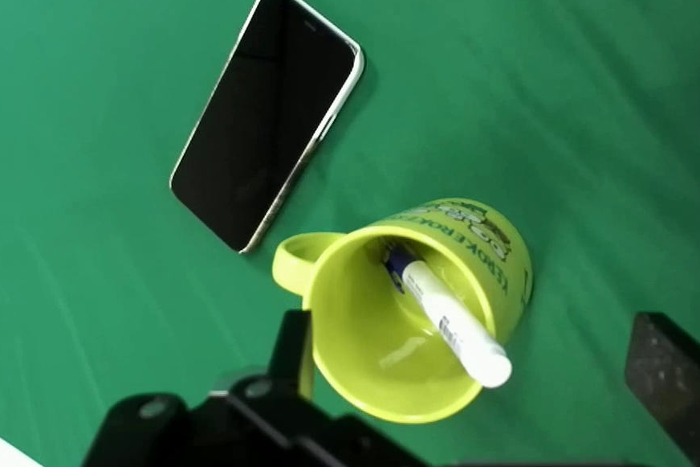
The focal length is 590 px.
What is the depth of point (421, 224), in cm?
24.1
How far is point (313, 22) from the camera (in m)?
0.321
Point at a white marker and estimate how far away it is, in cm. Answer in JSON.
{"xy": [480, 354], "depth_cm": 20.5}
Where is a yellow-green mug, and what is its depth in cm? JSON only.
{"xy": [388, 365], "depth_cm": 28.0}
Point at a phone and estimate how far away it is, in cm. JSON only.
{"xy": [295, 63], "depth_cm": 33.0}
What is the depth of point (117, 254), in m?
0.432
